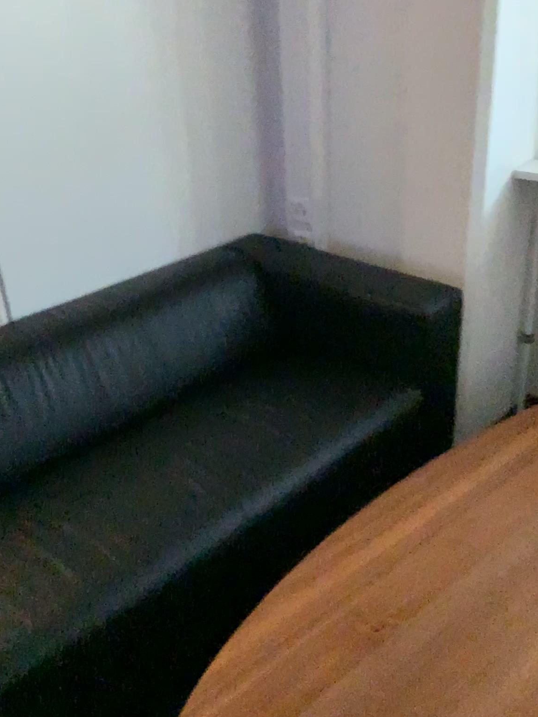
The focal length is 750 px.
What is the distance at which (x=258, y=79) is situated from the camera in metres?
2.47

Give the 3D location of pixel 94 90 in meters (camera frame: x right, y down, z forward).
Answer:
(-0.48, -0.74, 2.04)

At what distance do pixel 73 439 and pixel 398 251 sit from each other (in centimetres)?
118

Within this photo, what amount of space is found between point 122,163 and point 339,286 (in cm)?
74

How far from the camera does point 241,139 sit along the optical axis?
2492 mm

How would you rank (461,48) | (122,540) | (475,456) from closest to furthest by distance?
1. (122,540)
2. (475,456)
3. (461,48)

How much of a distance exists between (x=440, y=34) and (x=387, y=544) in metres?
1.35

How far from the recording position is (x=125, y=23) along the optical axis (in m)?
2.04

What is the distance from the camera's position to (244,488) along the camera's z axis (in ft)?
5.72

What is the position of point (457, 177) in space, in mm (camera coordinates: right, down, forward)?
(535, -512, 2125)

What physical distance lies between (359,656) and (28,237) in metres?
1.39

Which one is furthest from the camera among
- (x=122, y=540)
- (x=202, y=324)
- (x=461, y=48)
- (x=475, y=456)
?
(x=202, y=324)

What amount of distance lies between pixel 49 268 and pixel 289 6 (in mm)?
1128

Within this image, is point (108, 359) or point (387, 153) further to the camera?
point (387, 153)

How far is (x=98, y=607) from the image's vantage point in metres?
1.45

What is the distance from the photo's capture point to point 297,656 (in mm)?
1341

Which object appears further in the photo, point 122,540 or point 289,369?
point 289,369

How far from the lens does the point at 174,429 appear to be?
6.55 ft

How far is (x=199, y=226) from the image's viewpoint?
248 cm

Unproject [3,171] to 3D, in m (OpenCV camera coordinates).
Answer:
(-0.69, -0.49, 1.93)

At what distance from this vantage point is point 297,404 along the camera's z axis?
2050 mm

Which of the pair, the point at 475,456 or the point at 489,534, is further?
the point at 475,456

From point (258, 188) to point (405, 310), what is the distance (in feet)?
2.81
